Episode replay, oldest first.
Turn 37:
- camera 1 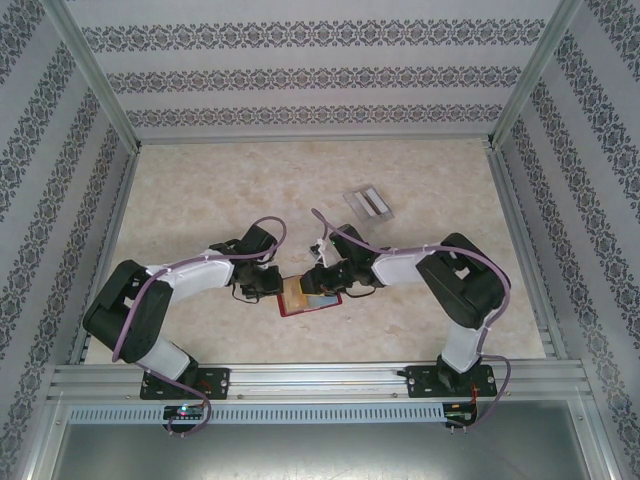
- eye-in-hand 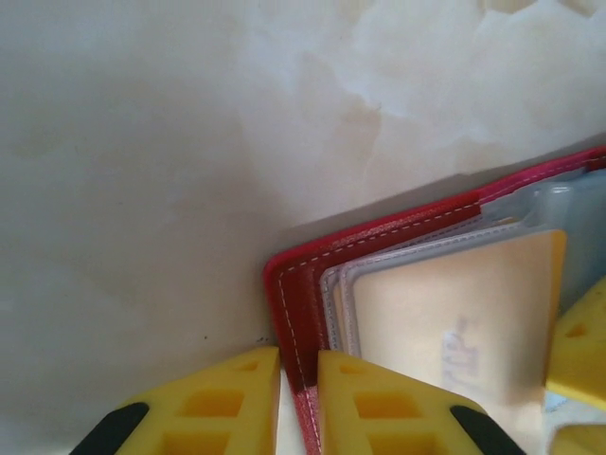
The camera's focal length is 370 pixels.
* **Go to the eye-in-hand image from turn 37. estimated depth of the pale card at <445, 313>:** 10 cm
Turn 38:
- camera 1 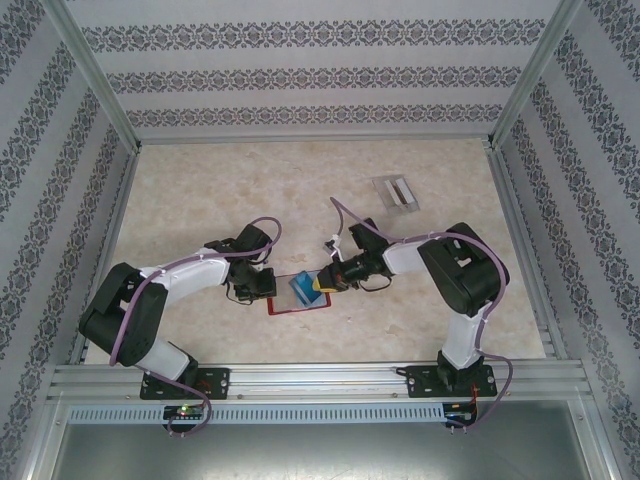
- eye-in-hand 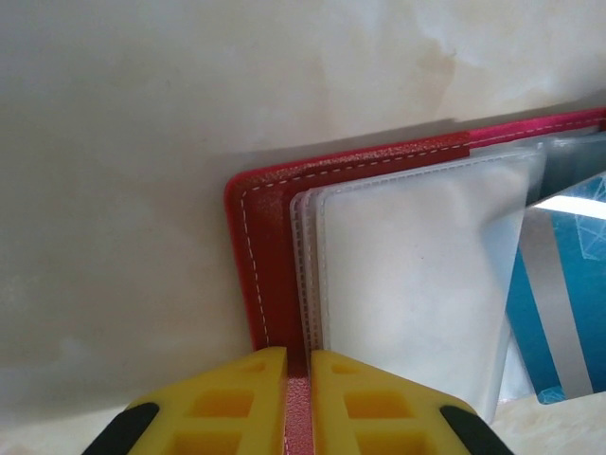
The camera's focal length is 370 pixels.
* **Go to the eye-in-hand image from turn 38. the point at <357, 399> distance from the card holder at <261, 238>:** 4 cm
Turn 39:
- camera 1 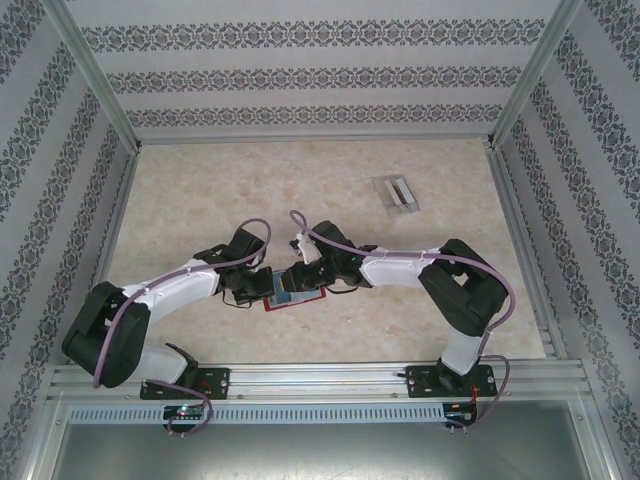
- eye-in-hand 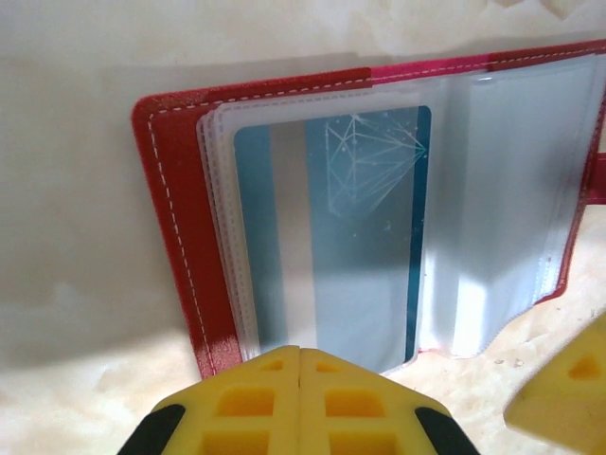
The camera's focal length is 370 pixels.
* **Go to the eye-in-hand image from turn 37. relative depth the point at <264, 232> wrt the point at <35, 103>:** 2 cm
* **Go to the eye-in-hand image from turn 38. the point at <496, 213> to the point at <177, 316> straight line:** 8 cm
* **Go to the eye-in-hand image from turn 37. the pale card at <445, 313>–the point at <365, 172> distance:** 4 cm
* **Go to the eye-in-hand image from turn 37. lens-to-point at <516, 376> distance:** 11 cm
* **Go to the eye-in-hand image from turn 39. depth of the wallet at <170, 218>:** 9 cm
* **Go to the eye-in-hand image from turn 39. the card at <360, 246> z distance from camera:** 10 cm
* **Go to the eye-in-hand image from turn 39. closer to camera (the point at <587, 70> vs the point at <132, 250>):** the point at <132, 250>
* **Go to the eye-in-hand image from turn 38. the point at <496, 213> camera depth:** 9 cm
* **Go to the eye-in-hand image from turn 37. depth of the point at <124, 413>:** 6 cm
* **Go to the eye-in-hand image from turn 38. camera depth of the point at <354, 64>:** 8 cm
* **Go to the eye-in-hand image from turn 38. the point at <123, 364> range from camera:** 9 cm
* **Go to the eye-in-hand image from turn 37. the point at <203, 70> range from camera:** 7 cm
